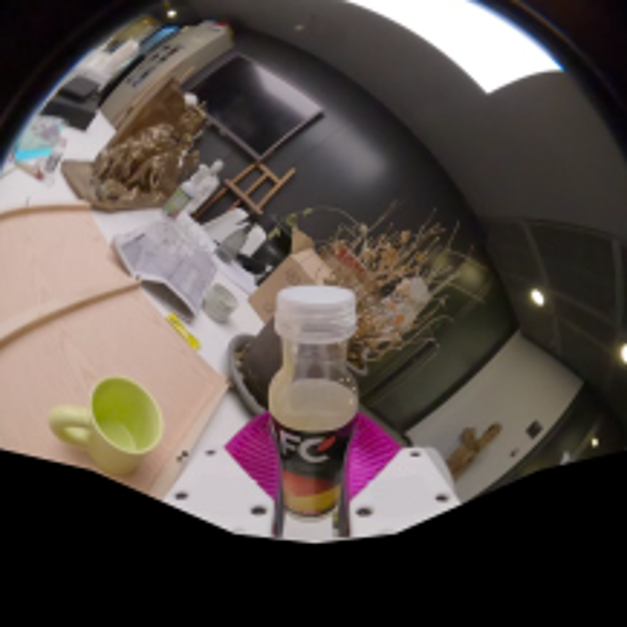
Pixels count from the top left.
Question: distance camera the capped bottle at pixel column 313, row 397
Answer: ~4.0 in.

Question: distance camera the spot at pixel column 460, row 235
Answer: ~100.9 in.

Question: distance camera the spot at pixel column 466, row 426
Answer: ~117.7 in.

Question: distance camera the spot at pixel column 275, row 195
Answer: ~90.8 in.

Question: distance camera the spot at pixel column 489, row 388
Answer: ~122.1 in.

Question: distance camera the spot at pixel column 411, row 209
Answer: ~96.2 in.

